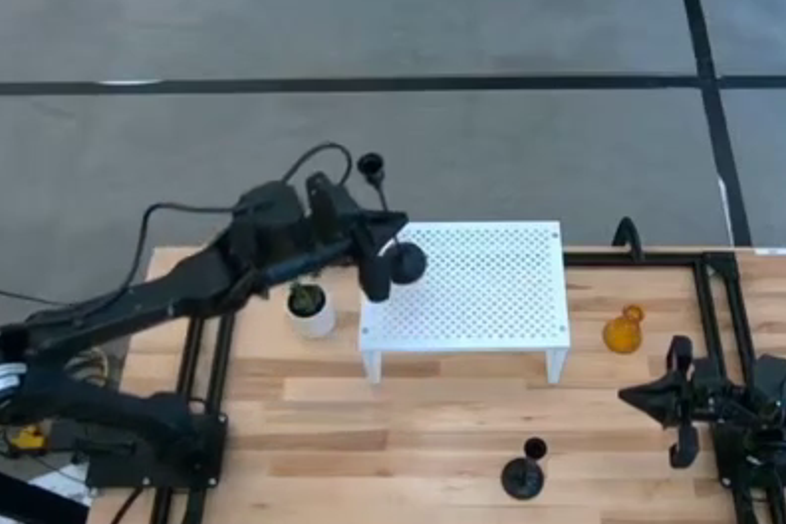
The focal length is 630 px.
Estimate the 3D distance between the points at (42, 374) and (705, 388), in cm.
77.8
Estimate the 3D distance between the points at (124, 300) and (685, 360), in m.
0.732
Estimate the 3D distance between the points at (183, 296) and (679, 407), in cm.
65.5
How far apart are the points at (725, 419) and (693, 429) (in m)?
0.064
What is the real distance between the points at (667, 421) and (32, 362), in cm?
77.5
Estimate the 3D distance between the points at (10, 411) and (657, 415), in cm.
79.8
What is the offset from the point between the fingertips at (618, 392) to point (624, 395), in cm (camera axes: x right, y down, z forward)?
0.7, 0.5, -0.7
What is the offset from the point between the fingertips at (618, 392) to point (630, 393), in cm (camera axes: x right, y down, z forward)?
1.4, 0.2, -1.1
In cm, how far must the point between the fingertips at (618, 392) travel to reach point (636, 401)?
2.8
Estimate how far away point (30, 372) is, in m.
0.671
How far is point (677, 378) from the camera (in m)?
0.888
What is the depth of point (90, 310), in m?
0.692
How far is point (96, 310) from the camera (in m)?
0.692
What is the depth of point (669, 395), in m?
0.865
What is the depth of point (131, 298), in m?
0.703
